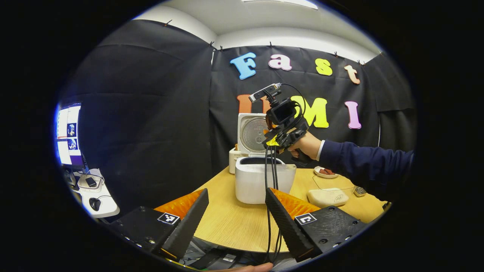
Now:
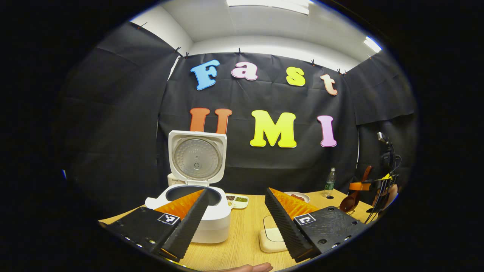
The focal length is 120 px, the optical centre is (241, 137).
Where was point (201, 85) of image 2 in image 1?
[243, 75]
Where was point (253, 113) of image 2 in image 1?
[292, 98]
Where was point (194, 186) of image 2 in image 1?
[256, 157]
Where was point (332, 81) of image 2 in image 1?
[355, 71]
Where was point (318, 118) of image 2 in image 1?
[345, 103]
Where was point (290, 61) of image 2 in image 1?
[316, 53]
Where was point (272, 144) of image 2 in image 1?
[309, 124]
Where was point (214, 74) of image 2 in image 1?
[253, 65]
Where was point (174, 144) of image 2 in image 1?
[242, 124]
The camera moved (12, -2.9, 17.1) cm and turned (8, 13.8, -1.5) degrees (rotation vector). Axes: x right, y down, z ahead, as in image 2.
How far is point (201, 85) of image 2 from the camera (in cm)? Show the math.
Match in image 1: (243, 75)
Lens distortion: too large to triangulate
Estimated depth ≈ 85.8 cm
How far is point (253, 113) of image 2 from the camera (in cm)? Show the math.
Match in image 1: (292, 98)
Lens distortion: too large to triangulate
Estimated depth ≈ 85.7 cm
